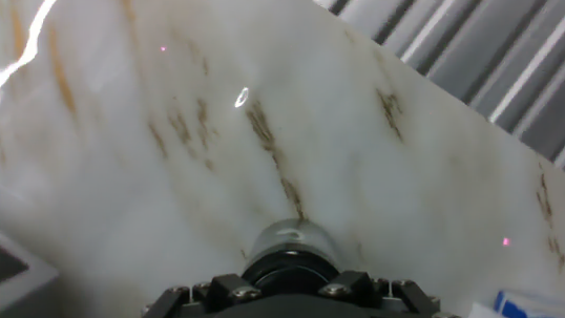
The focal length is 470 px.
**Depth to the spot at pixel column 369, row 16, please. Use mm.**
approx. 352 millimetres

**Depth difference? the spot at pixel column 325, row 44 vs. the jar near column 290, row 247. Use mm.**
approx. 96 millimetres

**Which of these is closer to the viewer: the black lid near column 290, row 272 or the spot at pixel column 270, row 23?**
the black lid near column 290, row 272

